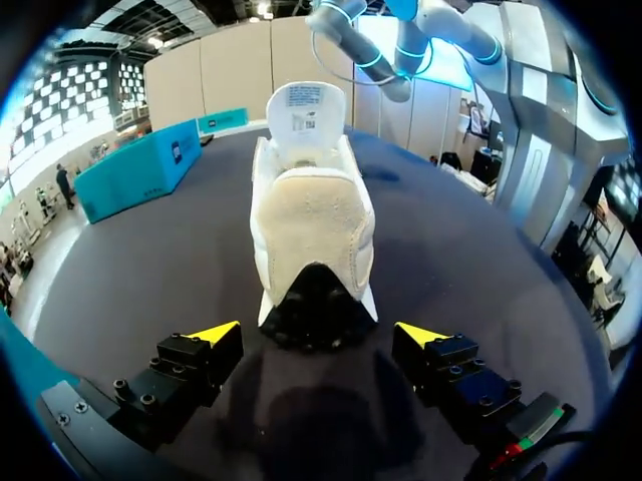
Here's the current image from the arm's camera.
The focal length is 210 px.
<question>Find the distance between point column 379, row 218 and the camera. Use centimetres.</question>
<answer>27.5</answer>
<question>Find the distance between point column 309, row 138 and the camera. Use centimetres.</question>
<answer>19.6</answer>
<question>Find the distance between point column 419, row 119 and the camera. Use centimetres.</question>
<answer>202.6</answer>
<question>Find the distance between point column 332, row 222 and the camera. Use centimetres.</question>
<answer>8.7</answer>
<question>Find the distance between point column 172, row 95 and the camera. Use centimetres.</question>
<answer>151.2</answer>
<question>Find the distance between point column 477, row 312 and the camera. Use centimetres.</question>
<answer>15.7</answer>
